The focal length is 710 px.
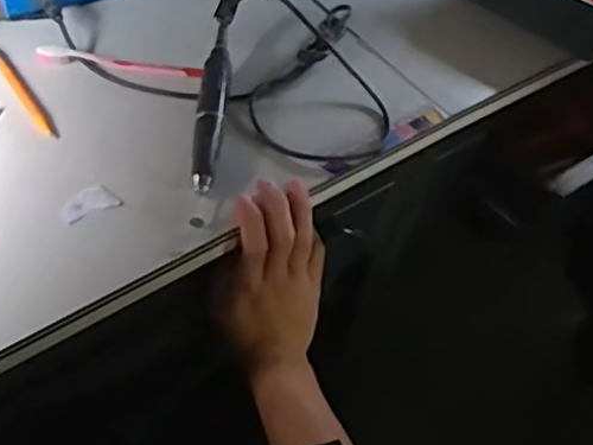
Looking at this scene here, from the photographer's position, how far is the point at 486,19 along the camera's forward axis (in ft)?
2.407

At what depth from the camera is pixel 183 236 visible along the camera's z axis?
0.526 meters

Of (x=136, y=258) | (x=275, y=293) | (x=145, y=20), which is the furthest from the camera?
(x=145, y=20)

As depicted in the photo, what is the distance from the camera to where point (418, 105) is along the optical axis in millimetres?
635

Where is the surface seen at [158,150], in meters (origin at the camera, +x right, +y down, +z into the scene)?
(-0.112, -0.058, 0.572)

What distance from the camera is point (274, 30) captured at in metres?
0.693

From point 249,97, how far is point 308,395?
0.847 feet

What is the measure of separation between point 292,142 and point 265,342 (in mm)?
172

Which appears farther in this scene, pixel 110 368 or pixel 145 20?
pixel 145 20

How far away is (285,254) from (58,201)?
178 mm

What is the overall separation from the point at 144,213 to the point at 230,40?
19.5 centimetres

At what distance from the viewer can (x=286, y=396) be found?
0.544 meters

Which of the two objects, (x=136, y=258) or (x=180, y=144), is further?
(x=180, y=144)

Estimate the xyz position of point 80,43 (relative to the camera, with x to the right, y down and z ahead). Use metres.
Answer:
(-0.195, -0.160, 0.634)

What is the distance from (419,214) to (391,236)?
41 mm

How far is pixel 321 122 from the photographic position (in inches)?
24.43

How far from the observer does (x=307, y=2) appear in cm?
69.2

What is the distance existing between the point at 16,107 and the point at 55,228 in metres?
0.128

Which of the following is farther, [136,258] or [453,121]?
[453,121]

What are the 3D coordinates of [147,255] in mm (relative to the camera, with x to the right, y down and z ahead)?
(-110, 24, 515)

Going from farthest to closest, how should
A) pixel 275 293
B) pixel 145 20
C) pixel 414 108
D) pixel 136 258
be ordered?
pixel 145 20 → pixel 414 108 → pixel 275 293 → pixel 136 258

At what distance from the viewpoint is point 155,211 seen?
0.540 m

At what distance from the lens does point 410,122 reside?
0.622 metres
